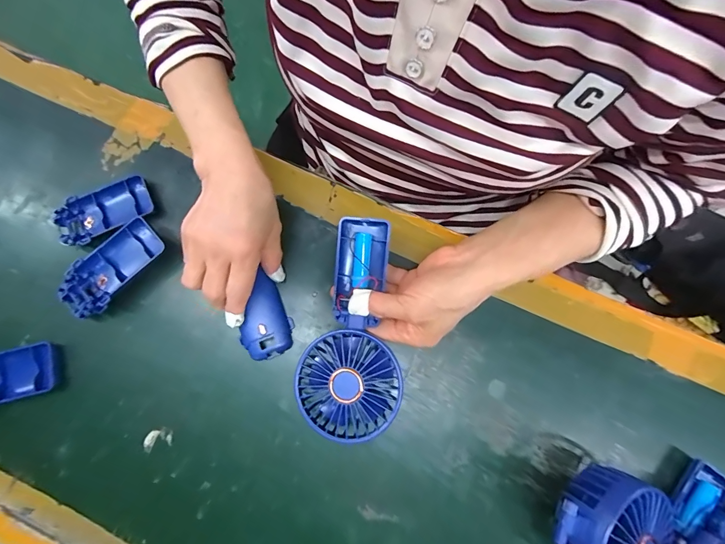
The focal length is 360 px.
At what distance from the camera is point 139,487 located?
0.306 metres

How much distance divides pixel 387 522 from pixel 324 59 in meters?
0.373

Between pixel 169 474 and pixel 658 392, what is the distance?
1.485ft

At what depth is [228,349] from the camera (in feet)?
1.089

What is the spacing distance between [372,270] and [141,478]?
0.276m

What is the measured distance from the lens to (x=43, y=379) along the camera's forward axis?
314mm

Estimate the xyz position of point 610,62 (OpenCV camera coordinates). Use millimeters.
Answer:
(123, -105, 185)

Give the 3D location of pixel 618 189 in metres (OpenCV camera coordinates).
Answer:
(0.198, -0.065, 0.290)

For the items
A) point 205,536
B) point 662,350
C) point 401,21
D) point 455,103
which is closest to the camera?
point 401,21

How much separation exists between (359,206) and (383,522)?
0.942 ft

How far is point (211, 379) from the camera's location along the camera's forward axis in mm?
327

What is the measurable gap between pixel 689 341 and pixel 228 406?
1.410ft

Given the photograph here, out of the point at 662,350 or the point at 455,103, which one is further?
the point at 662,350

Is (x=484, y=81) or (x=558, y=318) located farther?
(x=558, y=318)

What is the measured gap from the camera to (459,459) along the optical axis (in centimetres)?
32.6

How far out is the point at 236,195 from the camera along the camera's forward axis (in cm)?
27.2

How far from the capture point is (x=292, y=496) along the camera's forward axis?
309 millimetres

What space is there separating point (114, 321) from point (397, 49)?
1.133 ft

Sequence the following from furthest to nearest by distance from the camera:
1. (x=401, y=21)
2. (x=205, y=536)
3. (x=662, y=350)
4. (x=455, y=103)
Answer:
(x=662, y=350)
(x=205, y=536)
(x=455, y=103)
(x=401, y=21)

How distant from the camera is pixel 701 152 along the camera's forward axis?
0.824ft

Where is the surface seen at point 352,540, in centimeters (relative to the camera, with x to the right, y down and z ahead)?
(-0.9, 22.9, 30.9)

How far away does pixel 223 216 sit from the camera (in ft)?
0.884
